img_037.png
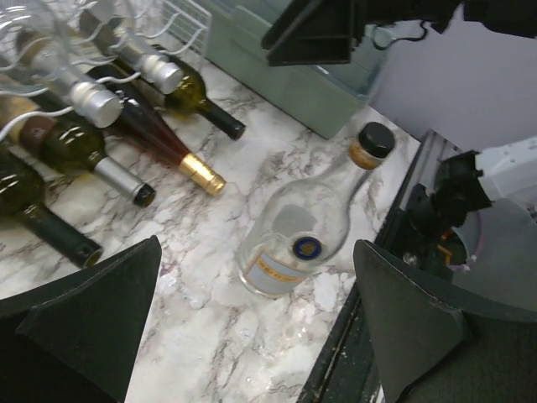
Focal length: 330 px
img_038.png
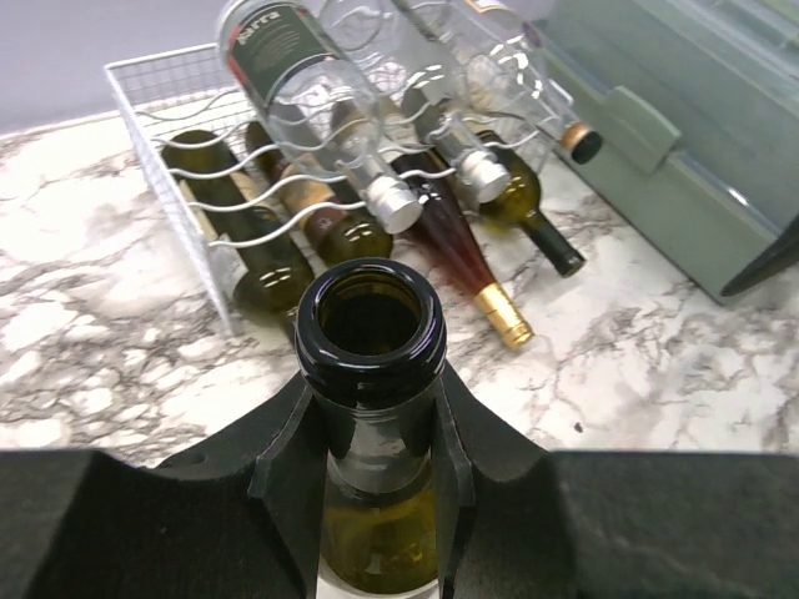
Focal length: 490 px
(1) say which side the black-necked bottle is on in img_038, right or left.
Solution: Left.
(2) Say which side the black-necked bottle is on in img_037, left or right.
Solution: Left.
